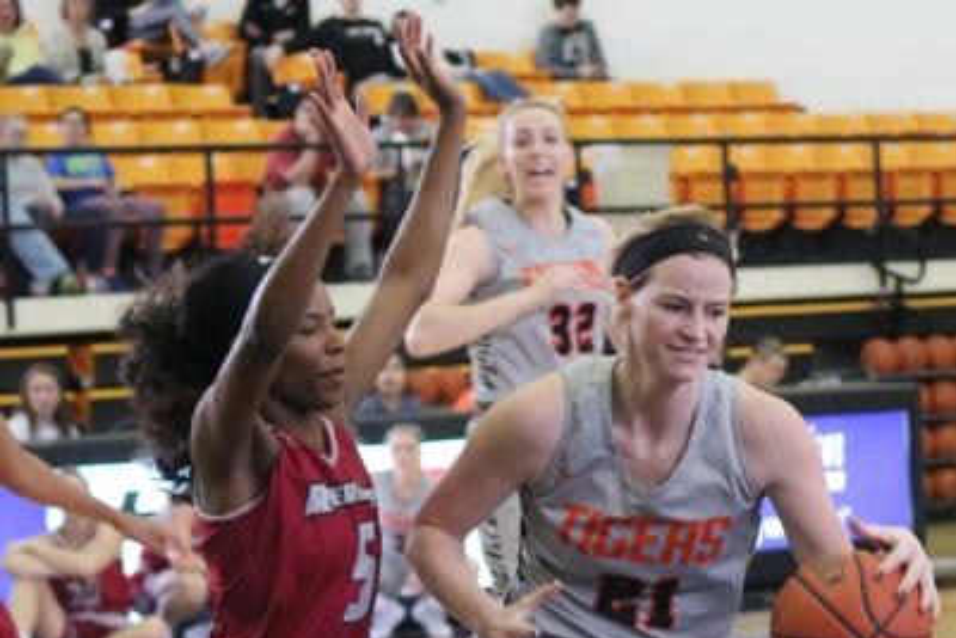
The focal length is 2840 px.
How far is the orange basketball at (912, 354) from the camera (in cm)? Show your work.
Edges: (910, 336), (910, 373)
True size ≈ 27.9 cm
Size in pixels = 373 - 336 = 37 px
Distance = focal length × true size / size in pixels = 2840 × 27.9 / 37 = 2141.5 cm
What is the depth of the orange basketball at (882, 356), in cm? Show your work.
Edges: (860, 356), (898, 356)
True size ≈ 28.9 cm
Size in pixels = 898 - 860 = 38 px
Distance = focal length × true size / size in pixels = 2840 × 28.9 / 38 = 2159.9 cm
